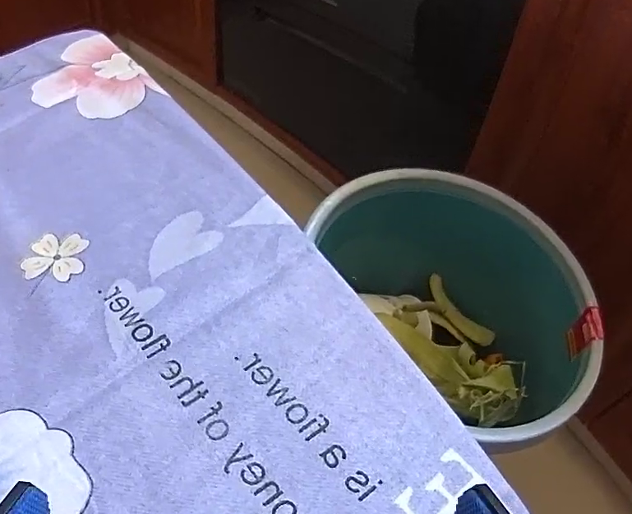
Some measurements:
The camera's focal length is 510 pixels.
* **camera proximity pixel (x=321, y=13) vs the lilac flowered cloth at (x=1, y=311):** lilac flowered cloth at (x=1, y=311)
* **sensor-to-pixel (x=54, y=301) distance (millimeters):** 229
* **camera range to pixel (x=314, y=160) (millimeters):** 941
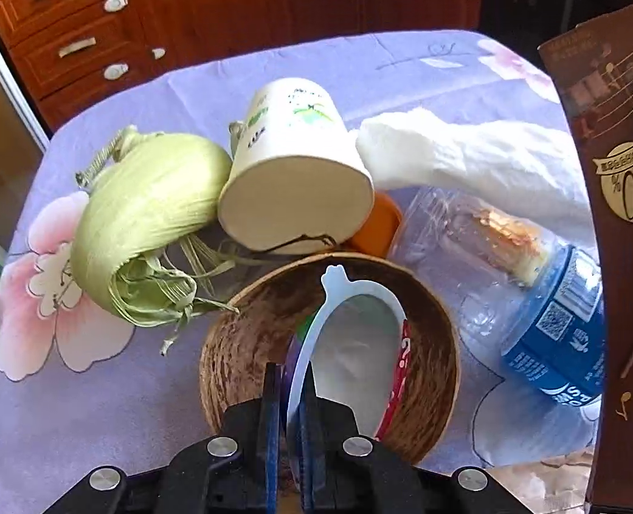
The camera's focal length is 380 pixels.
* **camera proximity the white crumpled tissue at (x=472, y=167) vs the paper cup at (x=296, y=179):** white crumpled tissue
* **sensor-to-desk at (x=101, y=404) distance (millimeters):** 163
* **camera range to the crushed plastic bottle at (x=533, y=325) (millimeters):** 130
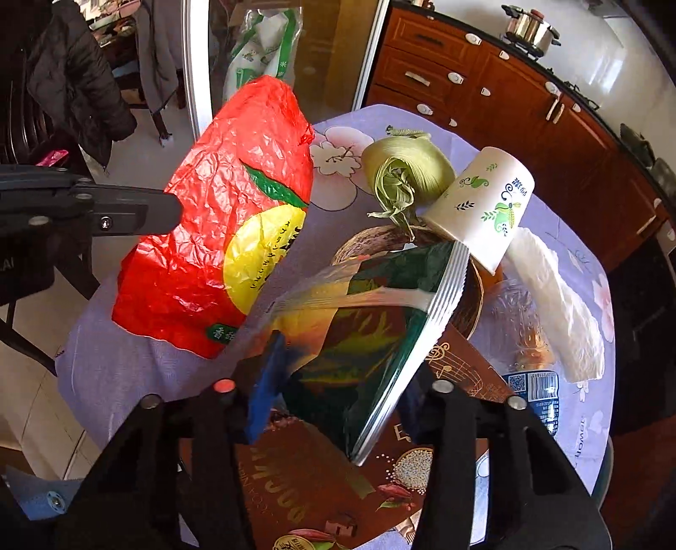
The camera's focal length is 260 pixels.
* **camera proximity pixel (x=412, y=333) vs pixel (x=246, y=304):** pixel (x=412, y=333)
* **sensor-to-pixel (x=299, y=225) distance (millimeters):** 146
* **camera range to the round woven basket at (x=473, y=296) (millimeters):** 161
